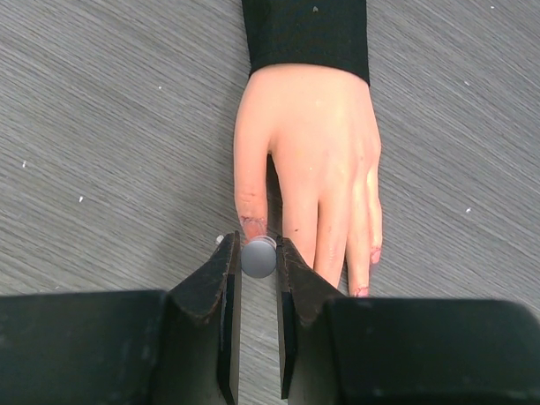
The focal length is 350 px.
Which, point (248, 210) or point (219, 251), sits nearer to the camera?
point (219, 251)

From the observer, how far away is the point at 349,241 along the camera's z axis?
0.644 ft

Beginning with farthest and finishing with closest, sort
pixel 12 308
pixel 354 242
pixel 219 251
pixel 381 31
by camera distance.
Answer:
pixel 381 31
pixel 354 242
pixel 219 251
pixel 12 308

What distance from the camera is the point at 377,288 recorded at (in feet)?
0.727

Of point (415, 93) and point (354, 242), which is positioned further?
point (415, 93)

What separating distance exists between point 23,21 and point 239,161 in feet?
0.473

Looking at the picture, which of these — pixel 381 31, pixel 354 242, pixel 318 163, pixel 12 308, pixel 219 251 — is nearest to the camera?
pixel 12 308

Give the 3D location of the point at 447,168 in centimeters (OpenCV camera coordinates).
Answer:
(12.3, -2.4, 23.8)

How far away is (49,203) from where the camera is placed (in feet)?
0.610

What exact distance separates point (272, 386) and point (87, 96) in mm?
199

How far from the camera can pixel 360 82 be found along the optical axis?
18.6 cm

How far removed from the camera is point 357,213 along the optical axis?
0.631 ft

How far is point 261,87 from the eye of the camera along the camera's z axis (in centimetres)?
17.8

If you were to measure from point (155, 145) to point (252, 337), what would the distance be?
12.6cm

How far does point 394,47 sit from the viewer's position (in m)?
0.235

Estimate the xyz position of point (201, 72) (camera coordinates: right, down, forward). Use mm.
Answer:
(-41, -78, 207)

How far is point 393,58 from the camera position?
234 millimetres

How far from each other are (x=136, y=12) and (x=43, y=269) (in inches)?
6.10

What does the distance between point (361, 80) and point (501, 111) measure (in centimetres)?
13.4

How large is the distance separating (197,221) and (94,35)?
122 millimetres

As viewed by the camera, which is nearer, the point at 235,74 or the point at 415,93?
the point at 235,74

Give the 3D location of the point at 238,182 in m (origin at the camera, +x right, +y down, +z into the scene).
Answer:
(-0.016, -0.011, 0.182)

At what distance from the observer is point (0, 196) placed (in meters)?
0.181
